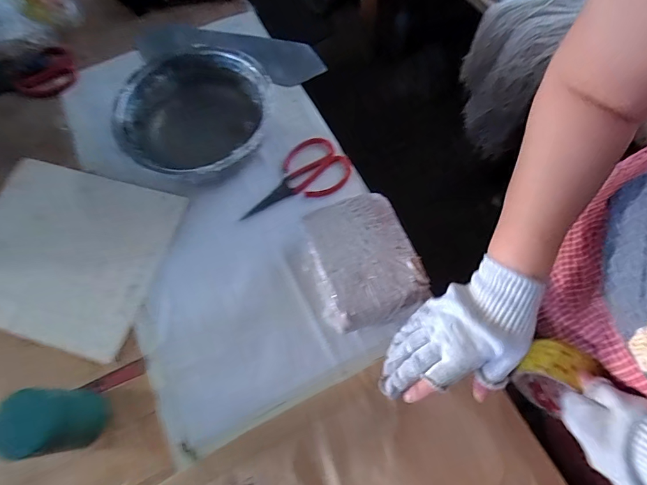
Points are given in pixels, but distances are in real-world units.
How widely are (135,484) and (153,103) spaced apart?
509 mm

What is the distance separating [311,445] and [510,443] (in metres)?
0.213

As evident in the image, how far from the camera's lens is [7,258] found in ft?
1.716

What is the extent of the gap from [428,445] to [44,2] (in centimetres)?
95.1

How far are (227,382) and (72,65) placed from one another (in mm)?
653

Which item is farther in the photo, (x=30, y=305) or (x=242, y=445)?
(x=30, y=305)

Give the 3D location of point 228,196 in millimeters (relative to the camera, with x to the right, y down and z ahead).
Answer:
(-140, -67, 556)

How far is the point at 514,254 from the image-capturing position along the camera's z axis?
34.7cm

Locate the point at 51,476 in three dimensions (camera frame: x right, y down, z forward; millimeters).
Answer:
(-308, 264, 427)

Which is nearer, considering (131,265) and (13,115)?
(131,265)

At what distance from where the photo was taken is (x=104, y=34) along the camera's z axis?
0.735m

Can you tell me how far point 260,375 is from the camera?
0.454 meters

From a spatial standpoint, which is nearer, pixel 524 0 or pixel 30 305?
pixel 30 305

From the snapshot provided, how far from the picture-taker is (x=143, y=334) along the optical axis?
47.9 cm

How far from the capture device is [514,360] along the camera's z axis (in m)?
0.354

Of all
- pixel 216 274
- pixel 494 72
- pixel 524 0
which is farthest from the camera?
pixel 494 72

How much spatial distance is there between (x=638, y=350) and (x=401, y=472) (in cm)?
25.2

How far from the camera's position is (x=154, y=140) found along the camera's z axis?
55.6 cm

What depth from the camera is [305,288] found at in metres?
0.492

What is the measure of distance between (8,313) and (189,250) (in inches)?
9.43

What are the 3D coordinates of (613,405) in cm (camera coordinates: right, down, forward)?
(26.0, 14.6, 33.9)

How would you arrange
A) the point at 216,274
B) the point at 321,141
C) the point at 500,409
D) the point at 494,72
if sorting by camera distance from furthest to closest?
1. the point at 494,72
2. the point at 321,141
3. the point at 216,274
4. the point at 500,409

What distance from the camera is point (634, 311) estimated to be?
30.5 cm
